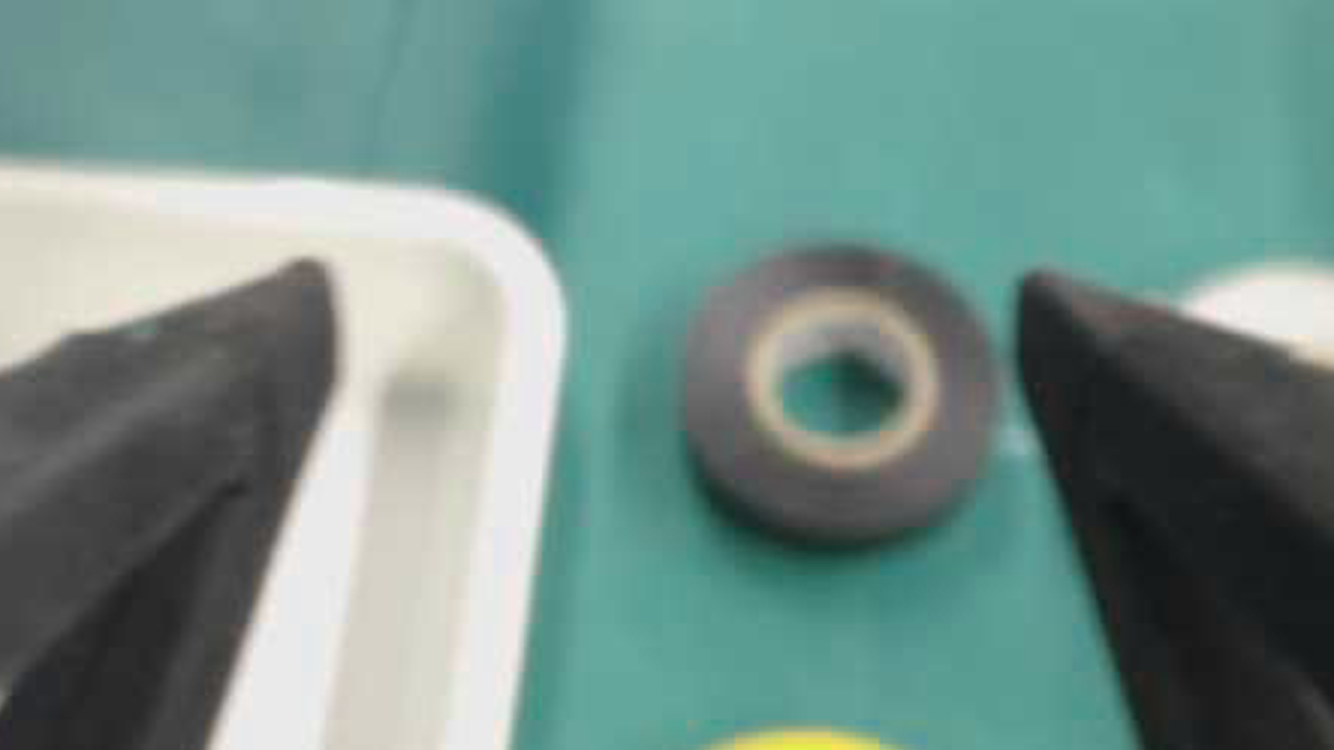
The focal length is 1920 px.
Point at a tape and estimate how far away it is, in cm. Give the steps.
Location: (811, 305)
Opposite edges: (682, 396), (998, 396)
Apparent span = 998 - 682 = 316 px
Physical span ≈ 6.5 cm
Distance from the camera = focal length × physical span / apparent span = 1920 × 6.5 / 316 = 39.5 cm
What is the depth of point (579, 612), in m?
0.389
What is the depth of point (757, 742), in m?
0.375
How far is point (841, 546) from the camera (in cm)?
38.7
